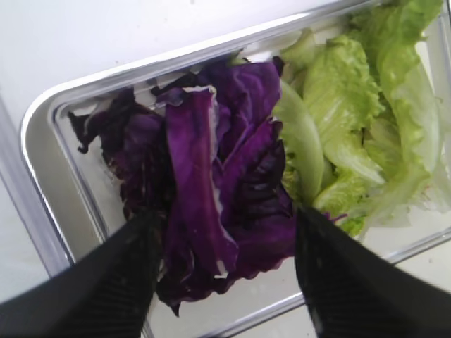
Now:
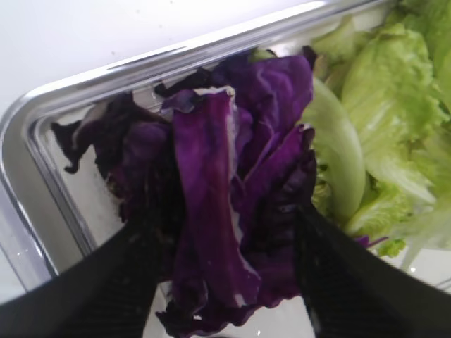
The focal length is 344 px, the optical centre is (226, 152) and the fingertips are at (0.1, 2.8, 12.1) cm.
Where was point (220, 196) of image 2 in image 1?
[203, 172]
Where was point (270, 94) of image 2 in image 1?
[244, 92]
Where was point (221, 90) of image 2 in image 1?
[204, 88]
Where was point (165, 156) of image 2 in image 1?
[159, 144]
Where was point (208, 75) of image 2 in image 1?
[195, 77]
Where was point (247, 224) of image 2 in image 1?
[226, 200]
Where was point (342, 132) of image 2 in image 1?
[304, 123]
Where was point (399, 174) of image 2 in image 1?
[353, 159]
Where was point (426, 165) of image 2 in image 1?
[377, 153]
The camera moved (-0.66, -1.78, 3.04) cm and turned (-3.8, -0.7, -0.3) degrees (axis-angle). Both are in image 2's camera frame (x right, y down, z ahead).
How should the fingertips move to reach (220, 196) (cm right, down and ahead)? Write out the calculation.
Same point in image 1: (203, 172)
Lens distortion: small
Corrected for the turn = (203, 172) rotated by (3.8, 0.7, 0.3) degrees = (207, 149)
Disparity in y = 149 - 196 = -47 px
Pixels from centre = 149 - 152 = -3 px
Depth = (focal length * move down - pixels from centre * move ahead) / disparity = (344 * (-1.78) - (-3) * 3.04) / (-47) = (-612.32 - (-9.12)) / (-47) = -603.2 / (-47) = 12.8 cm
Right of the camera = (x - centre x) * depth / focal length = (220 - 226) * 12.8 / 344 = -0.2 cm
Down from the camera = (y - centre y) * depth / focal length = (196 - 152) * 12.8 / 344 = 1.6 cm
Offset = (right, down, depth) - fingertips = (-0.2, 1.6, 12.8) - (0.1, 2.8, 12.1) = (-0.3, -1.2, 0.7) cm
Between the fingers? maybe
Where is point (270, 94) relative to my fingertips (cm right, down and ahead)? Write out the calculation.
Same point in image 1: (244, 92)
Lens distortion: small
Corrected for the turn = (244, 92) rotated by (3.8, 0.7, 0.3) degrees = (249, 68)
Disparity in y = 68 - 94 = -26 px
Pixels from centre = 68 - 152 = -84 px
Depth = (focal length * move down - pixels from centre * move ahead) / disparity = (344 * (-1.78) - (-84) * 3.04) / (-26) = (-612.32 - (-255.36)) / (-26) = -356.96 / (-26) = 13.7 cm
Right of the camera = (x - centre x) * depth / focal length = (270 - 226) * 13.7 / 344 = 1.8 cm
Down from the camera = (y - centre y) * depth / focal length = (94 - 152) * 13.7 / 344 = -2.3 cm
Offset = (right, down, depth) - fingertips = (1.8, -2.3, 13.7) - (0.1, 2.8, 12.1) = (1.7, -5.1, 1.6) cm
Between the fingers? no
